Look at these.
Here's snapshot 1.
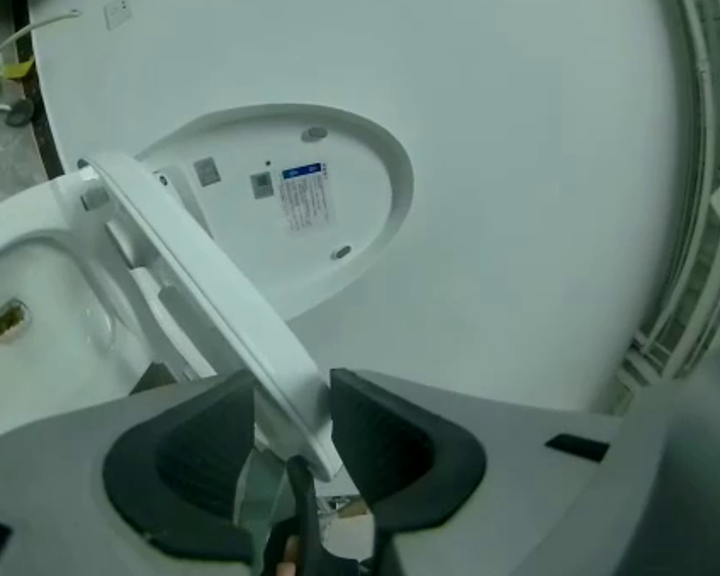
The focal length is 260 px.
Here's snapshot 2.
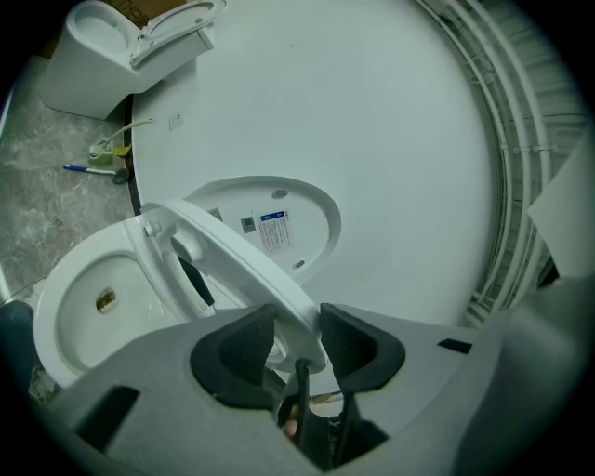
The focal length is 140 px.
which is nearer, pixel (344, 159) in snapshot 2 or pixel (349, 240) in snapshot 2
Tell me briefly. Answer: Pixel (344, 159) in snapshot 2 is closer to the camera.
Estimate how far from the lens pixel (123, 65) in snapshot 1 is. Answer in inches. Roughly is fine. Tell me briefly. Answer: The depth is 12 inches.
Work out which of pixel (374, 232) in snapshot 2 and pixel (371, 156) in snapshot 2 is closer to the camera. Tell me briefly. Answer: It looks like pixel (371, 156) in snapshot 2 is nearer.
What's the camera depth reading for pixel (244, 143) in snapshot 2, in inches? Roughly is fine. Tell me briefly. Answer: The camera is 17 inches from pixel (244, 143) in snapshot 2.
